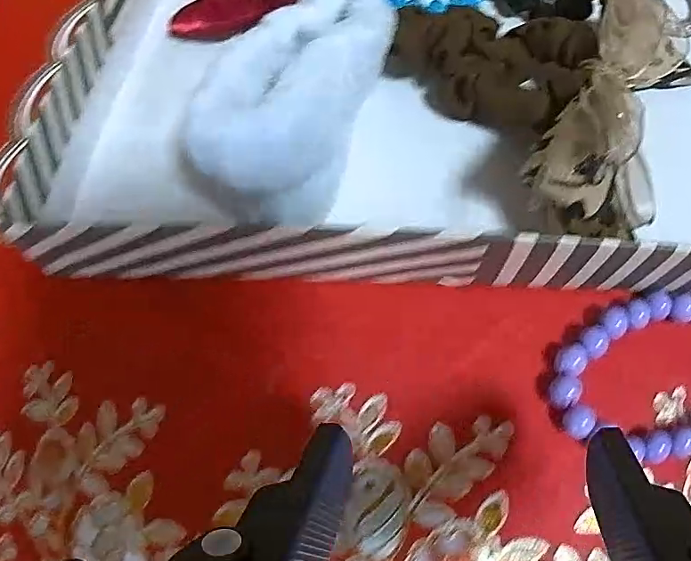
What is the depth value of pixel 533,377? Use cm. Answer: 15.0 centimeters
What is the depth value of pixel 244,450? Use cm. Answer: 14.9 centimeters
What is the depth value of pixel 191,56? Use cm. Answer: 20.7 centimeters
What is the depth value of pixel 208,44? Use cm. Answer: 20.9 centimeters
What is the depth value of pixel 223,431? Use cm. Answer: 15.2 centimeters
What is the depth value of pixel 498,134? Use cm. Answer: 18.0 centimeters
